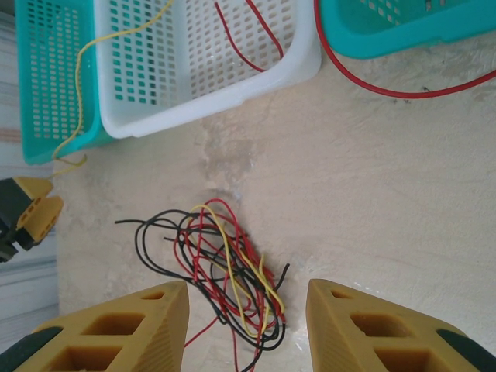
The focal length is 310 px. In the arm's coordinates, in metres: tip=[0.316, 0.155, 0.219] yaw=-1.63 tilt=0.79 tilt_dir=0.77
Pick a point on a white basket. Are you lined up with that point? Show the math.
White basket: at (169, 75)
Spot straight below the gripper: (395, 230)
Gap right in the picture ≈ -0.259 m
Gap up in the picture ≈ 0.186 m
Picture right, in the arm's axes = (cos(yaw), sin(yaw)) = (cos(-1.63), sin(-1.63)) = (-0.059, -0.998)
Picture up, in the arm's axes = (-sin(yaw), cos(yaw)) = (0.998, -0.059)
Move = gap right × picture right + gap up × picture up = -0.259 × (-0.059, -0.998) + 0.186 × (0.998, -0.059) = (0.201, 0.248) m
Target = tip + move = (0.316, 0.155) + (0.201, 0.248) = (0.517, 0.403) m
Distance to move = √(0.201² + 0.248²) = 0.319 m
Lined up (within 0.02 m)? 0.319 ≥ 0.02, so no
